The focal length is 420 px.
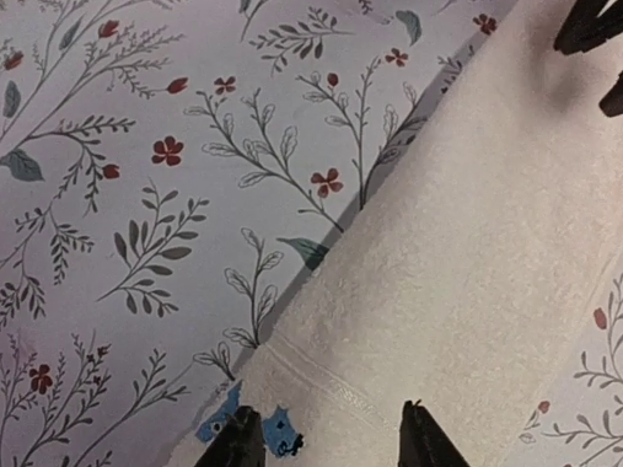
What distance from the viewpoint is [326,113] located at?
19.8cm

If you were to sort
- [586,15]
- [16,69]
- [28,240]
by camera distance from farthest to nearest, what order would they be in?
[16,69]
[28,240]
[586,15]

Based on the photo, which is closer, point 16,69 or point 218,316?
point 218,316

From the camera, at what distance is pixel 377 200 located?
0.606 ft

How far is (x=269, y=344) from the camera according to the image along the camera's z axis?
0.169m

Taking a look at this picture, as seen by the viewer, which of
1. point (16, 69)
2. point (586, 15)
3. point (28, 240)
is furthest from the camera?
point (16, 69)

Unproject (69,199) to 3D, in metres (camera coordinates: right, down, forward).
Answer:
(-0.123, -0.016, 0.188)

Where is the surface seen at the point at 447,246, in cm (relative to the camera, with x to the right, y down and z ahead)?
(6.0, 0.6, 17.7)

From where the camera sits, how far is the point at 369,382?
163 millimetres

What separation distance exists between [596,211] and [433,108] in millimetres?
103

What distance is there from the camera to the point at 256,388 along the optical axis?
0.164 metres

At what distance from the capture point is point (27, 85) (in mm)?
208

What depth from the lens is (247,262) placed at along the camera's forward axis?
0.179 meters

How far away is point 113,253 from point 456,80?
191 mm

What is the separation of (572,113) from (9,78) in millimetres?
344

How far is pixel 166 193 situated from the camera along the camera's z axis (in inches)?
7.40

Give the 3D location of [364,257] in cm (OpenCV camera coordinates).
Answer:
(2.2, 1.0, 17.7)

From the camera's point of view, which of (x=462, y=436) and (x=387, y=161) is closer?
(x=462, y=436)

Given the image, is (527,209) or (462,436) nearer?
(462,436)

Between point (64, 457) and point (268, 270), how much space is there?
134mm

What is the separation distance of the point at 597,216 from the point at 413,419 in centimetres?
16.8

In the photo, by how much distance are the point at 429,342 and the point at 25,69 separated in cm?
28.1

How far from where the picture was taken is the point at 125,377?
16.5 centimetres
